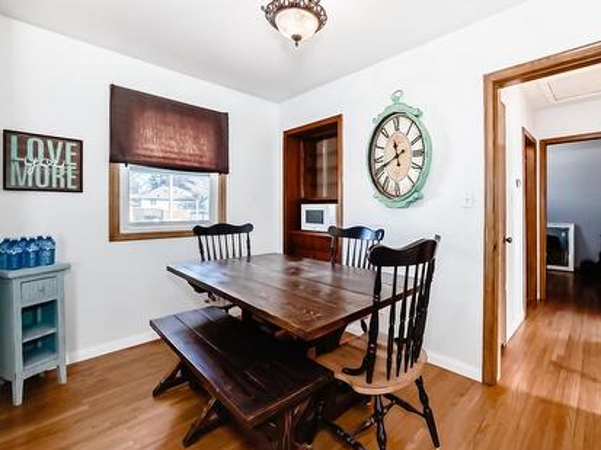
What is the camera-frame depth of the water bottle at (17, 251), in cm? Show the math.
Edge pixels: (17, 238), (14, 269)
Physical span parallel to the image plane ~ 19.3 cm
Span in the image = sqrt((17 - 14)**2 + (269 - 238)**2) = 31 px
Focal length ~ 310 px
Distance = focal length * physical span / span in the image = 310 * 19.3 / 31 = 193.0 cm
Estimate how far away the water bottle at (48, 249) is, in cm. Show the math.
Edge pixels: (47, 236), (47, 265)
Physical span parallel to the image plane ~ 19.5 cm
Span in the image = 265 - 236 = 29 px
Distance = focal length * physical span / span in the image = 310 * 19.5 / 29 = 208.4 cm
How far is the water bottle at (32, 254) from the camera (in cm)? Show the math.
Edge pixels: (31, 237), (31, 267)
Physical span parallel to the image plane ~ 19.2 cm
Span in the image = 267 - 237 = 30 px
Distance = focal length * physical span / span in the image = 310 * 19.2 / 30 = 198.4 cm
